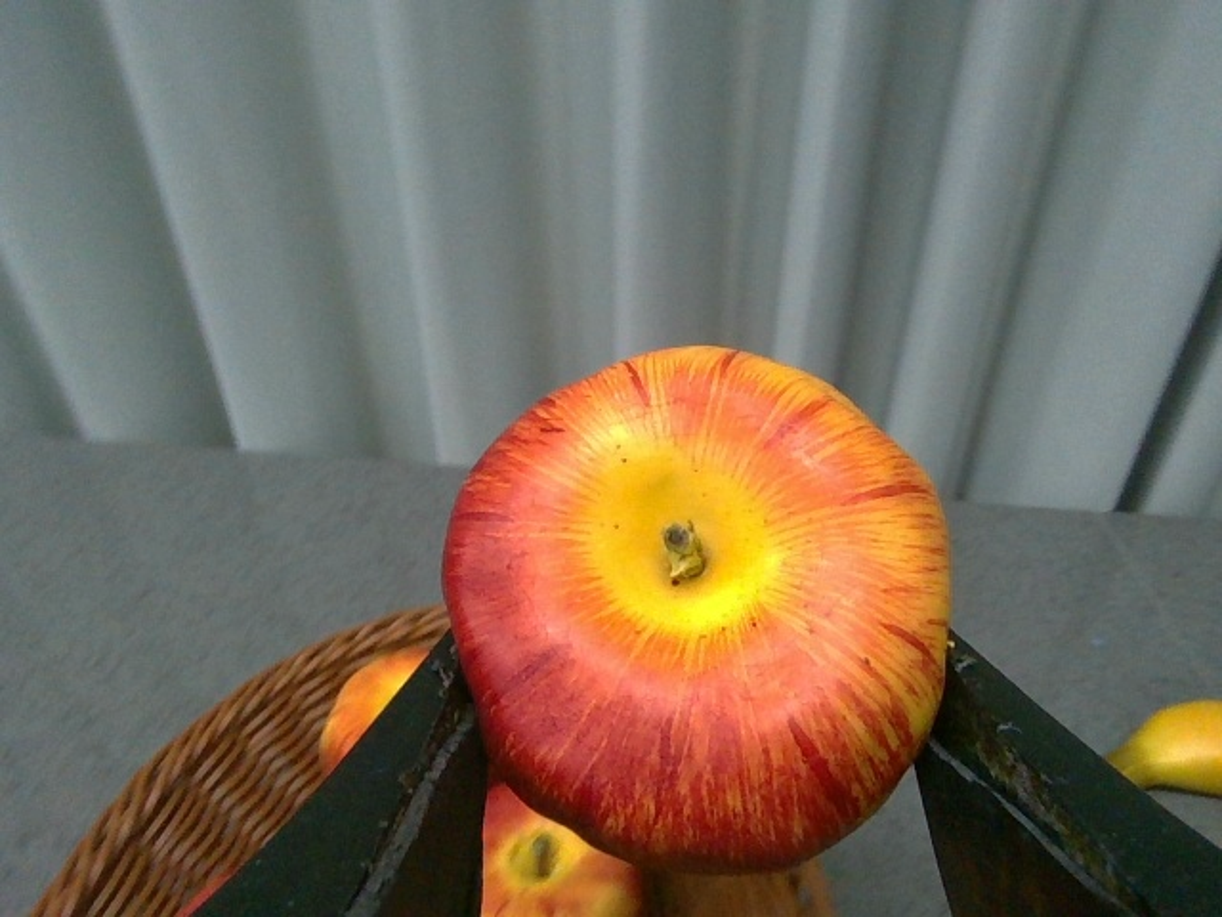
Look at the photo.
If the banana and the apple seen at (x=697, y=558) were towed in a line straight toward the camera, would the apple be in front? Yes.
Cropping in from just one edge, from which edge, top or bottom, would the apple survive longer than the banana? Bottom.
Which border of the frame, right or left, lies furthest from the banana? Left.
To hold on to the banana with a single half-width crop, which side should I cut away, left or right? Left.
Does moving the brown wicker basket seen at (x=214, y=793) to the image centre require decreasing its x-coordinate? No.
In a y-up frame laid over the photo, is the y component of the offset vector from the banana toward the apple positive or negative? Positive.
